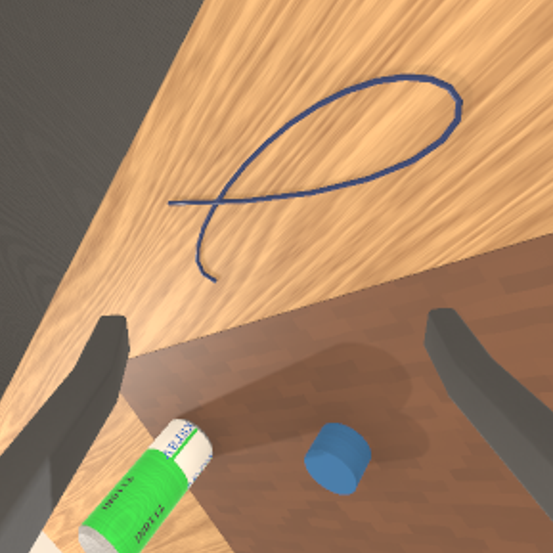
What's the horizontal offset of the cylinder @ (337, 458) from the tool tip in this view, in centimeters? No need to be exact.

right 6 centimeters

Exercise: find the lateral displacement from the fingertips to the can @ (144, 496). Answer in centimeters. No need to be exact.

left 9 centimeters

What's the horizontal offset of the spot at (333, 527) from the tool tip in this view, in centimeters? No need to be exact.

right 8 centimeters

